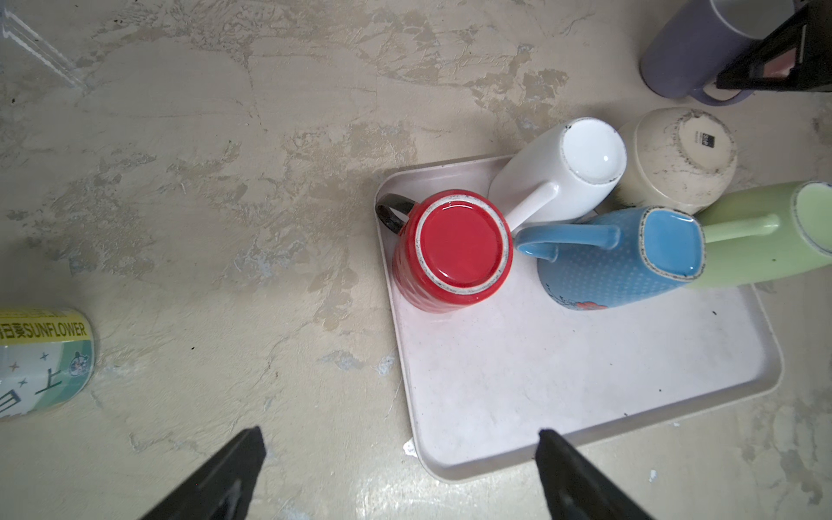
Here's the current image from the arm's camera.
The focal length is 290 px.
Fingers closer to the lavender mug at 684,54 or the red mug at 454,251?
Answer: The red mug.
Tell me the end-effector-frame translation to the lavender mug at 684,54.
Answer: 11.9 inches right, 4.9 inches up, 11.9 inches forward.
